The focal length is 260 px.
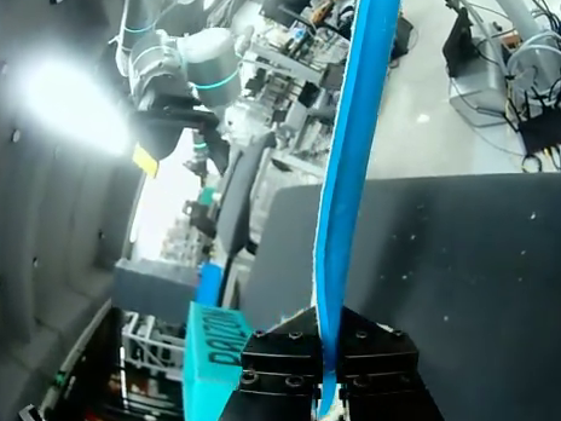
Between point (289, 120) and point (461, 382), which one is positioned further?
point (289, 120)

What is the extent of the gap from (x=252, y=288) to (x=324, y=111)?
1872 millimetres

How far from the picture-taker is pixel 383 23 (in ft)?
0.15

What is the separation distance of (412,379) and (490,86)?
0.93 meters

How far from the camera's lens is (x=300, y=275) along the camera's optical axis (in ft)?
1.45

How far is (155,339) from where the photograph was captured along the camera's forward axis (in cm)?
357.4

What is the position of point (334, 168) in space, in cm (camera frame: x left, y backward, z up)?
(-1.3, -6.3, 1.1)

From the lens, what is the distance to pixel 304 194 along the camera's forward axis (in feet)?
1.80

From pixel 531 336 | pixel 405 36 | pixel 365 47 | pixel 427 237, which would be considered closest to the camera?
pixel 365 47

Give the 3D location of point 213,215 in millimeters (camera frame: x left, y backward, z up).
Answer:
(1360, -5043, -102)

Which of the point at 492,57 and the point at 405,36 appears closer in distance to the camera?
the point at 492,57

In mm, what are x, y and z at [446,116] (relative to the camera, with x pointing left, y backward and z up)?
(-843, -1064, 509)

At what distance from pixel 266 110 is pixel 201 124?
3690 mm

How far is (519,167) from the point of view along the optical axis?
592 mm

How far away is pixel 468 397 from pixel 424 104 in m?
1.56

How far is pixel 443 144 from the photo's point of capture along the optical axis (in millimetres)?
1053

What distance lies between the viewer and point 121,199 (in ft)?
15.41

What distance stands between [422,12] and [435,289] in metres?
2.55

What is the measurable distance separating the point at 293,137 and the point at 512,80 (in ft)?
9.81

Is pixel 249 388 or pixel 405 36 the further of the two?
pixel 405 36

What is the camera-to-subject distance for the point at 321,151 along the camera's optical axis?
236.6 cm

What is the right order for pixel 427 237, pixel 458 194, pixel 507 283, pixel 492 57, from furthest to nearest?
pixel 492 57, pixel 427 237, pixel 458 194, pixel 507 283

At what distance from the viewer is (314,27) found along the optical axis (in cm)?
169.4
